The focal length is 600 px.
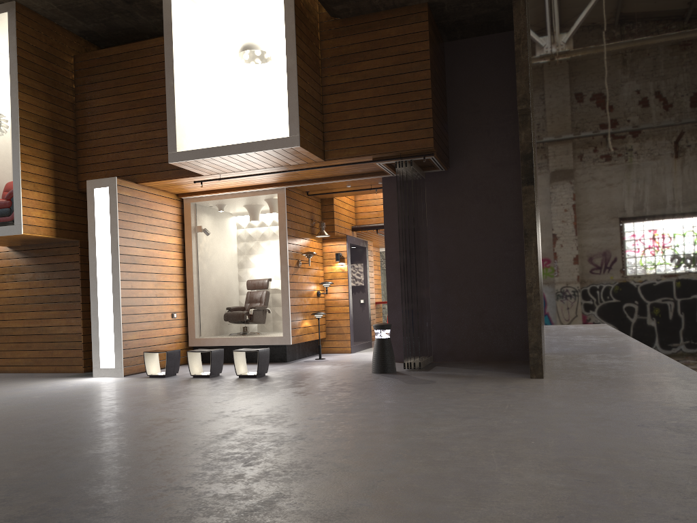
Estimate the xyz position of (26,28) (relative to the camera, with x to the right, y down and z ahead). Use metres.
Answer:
(-4.95, -4.04, 9.25)

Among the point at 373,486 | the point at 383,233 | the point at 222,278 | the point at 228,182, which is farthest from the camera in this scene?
the point at 383,233

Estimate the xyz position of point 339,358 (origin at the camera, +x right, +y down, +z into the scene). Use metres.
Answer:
(-0.15, 1.20, 10.85)

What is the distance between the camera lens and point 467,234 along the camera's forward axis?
31.1 feet

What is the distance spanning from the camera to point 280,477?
354 cm

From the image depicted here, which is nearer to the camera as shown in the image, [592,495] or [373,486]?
[592,495]

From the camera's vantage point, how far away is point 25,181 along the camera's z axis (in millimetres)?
9118

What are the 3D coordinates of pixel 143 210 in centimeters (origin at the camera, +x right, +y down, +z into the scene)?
(-337, -134, 989)

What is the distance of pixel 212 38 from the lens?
31.1 ft

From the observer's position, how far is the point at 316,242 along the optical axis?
11.6 metres

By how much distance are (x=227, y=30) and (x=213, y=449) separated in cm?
792

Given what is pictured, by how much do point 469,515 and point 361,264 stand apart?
10323 mm

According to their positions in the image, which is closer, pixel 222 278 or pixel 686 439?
pixel 686 439

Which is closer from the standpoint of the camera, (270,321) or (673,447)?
(673,447)

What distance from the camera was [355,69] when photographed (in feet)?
28.2

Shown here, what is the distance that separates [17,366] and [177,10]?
659cm

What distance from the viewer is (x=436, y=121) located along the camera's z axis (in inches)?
337

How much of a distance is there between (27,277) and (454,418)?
8.52 meters

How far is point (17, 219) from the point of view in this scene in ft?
29.7

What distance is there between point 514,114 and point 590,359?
12.8ft

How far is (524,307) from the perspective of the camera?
9.21 meters

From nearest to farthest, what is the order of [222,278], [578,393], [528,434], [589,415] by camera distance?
[528,434], [589,415], [578,393], [222,278]

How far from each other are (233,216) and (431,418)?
8314mm
